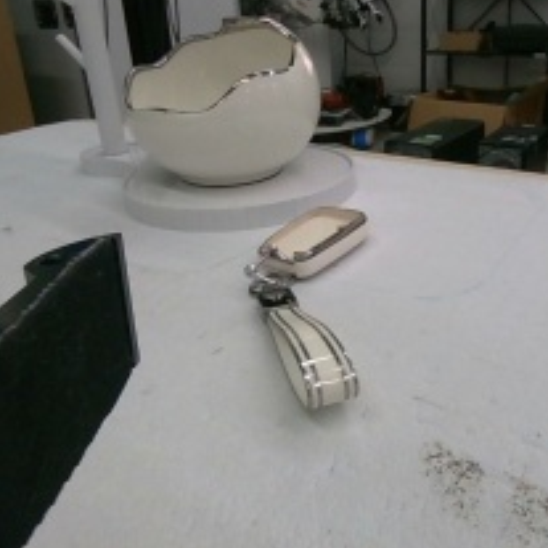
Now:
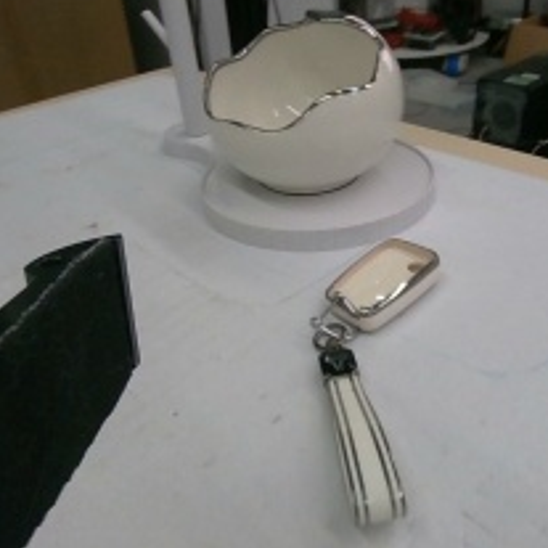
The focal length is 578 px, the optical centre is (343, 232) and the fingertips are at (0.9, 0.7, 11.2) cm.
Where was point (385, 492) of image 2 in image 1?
[337, 374]
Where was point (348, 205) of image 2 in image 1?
[273, 190]
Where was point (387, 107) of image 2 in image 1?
[304, 97]
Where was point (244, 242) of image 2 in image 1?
[172, 228]
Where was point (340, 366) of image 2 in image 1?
[279, 298]
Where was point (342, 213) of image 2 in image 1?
[269, 195]
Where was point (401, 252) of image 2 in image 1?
[329, 218]
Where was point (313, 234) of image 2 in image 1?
[241, 212]
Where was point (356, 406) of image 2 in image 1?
[300, 322]
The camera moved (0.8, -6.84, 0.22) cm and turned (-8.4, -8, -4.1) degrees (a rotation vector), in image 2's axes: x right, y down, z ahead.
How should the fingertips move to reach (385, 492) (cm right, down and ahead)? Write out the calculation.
Match in image 1: (337, 374)
Lens distortion: small
Without the rotation = (337, 374) rotated by (8.4, 8, 4.1) degrees = (410, 289)
Disparity in y = 289 - 492 = -203 px
Pixels from centre = 289 - 232 = 57 px
Depth = (focal length * move down - pixels from centre * move ahead) / disparity = (578 * (-6.84) - 57 * 0.22) / (-203) = (-3953.52 - 12.54) / (-203) = -3966.06 / (-203) = 19.5 cm
Right of the camera = (x - centre x) * depth / focal length = (385 - 343) * 19.5 / 578 = 1.4 cm
Down from the camera = (y - centre y) * depth / focal length = (492 - 232) * 19.5 / 578 = 8.8 cm
Offset = (right, down, depth) - fingertips = (1.4, 8.8, 19.5) - (0.9, 0.7, 11.2) = (0.5, 8.1, 8.3) cm
Is that point where the fingertips would close? no
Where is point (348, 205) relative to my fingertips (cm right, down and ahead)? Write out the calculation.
Match in image 1: (273, 190)
Lens distortion: small
Without the rotation = (273, 190) rotated by (8.4, 8, 4.1) degrees = (360, 102)
Disparity in y = 102 - 205 = -103 px
Pixels from centre = 102 - 232 = -130 px
Depth = (focal length * move down - pixels from centre * move ahead) / disparity = (578 * (-6.84) - (-130) * 0.22) / (-103) = (-3953.52 - (-28.6)) / (-103) = -3924.92 / (-103) = 38.1 cm
Right of the camera = (x - centre x) * depth / focal length = (348 - 343) * 38.1 / 578 = 0.3 cm
Down from the camera = (y - centre y) * depth / focal length = (205 - 232) * 38.1 / 578 = -1.8 cm
Offset = (right, down, depth) - fingertips = (0.3, -1.8, 38.1) - (0.9, 0.7, 11.2) = (-0.6, -2.5, 26.9) cm
Is that point where the fingertips would close? no
